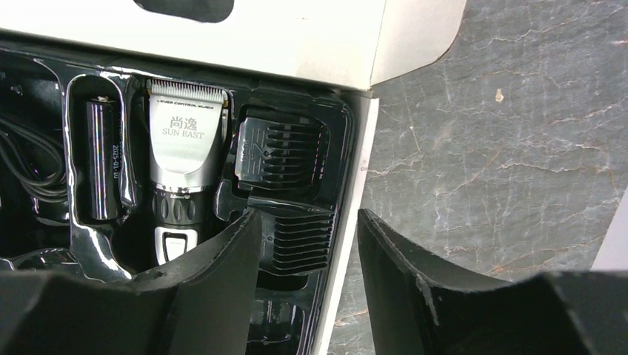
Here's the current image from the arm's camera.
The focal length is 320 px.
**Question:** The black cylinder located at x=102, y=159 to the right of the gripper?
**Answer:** No

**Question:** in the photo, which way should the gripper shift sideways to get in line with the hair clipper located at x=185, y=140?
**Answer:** left

